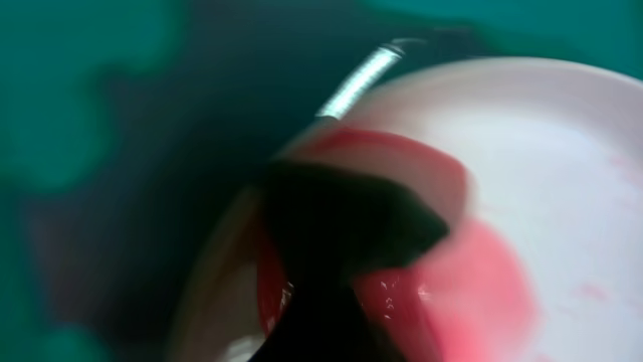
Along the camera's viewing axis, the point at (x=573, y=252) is 109 millimetres out.
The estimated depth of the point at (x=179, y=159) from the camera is 99 millimetres.
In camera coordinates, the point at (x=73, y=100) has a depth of 96 millimetres.
